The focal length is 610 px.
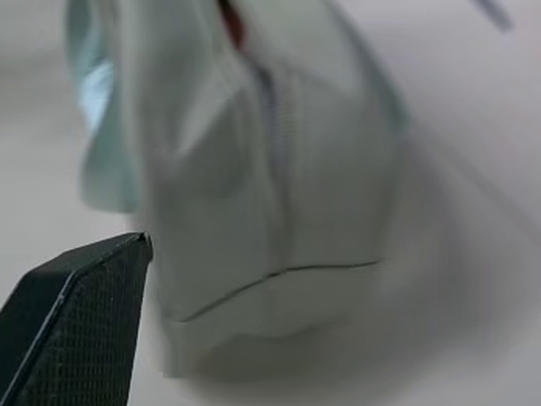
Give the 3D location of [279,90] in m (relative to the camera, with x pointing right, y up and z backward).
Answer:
(0.004, 0.039, -0.214)

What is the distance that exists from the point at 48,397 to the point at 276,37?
0.174m

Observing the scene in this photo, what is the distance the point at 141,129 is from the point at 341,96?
70 millimetres

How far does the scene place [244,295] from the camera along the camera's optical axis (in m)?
0.245

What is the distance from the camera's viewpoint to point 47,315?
69mm

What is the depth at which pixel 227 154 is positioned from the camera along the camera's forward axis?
0.213 meters

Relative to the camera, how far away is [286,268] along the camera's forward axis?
24.7cm

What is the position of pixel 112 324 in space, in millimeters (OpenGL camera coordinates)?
(-22, -17, -85)

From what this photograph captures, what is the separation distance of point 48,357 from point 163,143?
14.4 cm

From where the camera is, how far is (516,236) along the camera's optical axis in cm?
34.4

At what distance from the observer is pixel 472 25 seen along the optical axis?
0.486 m

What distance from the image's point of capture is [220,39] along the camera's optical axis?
0.717 feet

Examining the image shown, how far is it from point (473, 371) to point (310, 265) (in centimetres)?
9.8

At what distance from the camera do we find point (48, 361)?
6.6cm

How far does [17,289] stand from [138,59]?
14.3cm

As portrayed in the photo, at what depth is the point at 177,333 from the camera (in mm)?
240

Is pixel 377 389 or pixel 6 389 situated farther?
pixel 377 389

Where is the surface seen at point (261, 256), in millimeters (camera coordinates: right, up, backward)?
(-3, -21, -238)

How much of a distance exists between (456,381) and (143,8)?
0.207m
